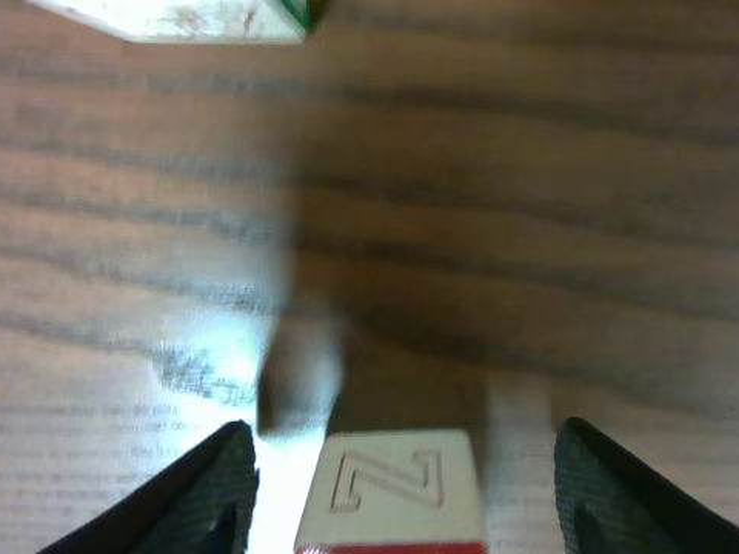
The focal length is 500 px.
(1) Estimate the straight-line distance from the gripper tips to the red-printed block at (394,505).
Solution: 14 millimetres away.
